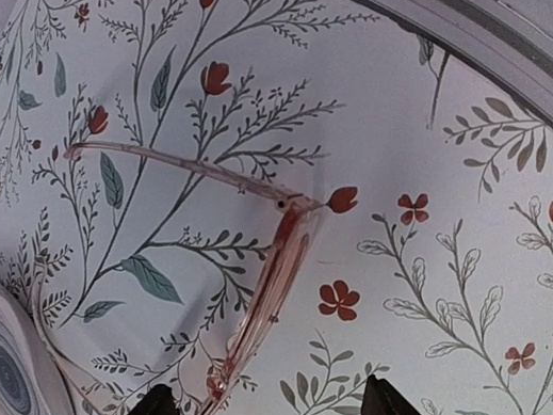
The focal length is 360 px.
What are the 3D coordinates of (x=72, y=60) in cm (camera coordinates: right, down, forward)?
(-12.0, -8.8, 18.1)

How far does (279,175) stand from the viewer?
0.142 m

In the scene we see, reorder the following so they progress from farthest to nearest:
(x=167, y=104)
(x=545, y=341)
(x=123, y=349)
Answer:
(x=123, y=349), (x=167, y=104), (x=545, y=341)

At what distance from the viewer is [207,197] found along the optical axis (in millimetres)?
154

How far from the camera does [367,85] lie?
12.8 cm

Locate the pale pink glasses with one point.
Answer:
(279, 258)

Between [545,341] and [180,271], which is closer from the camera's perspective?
[545,341]

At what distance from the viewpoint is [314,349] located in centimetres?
14.2

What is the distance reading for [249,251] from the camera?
0.487 feet

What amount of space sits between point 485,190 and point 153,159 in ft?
0.463

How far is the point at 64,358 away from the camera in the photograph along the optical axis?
203mm

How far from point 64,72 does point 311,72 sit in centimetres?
15.3

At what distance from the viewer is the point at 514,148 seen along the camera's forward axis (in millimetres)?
111

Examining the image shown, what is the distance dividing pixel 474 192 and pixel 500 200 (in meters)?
0.010

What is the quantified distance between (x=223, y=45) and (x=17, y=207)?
0.182 m

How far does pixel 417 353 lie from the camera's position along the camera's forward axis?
0.418 feet

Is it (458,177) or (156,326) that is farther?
(156,326)

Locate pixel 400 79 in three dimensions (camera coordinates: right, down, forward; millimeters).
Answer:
(46, -47, 124)
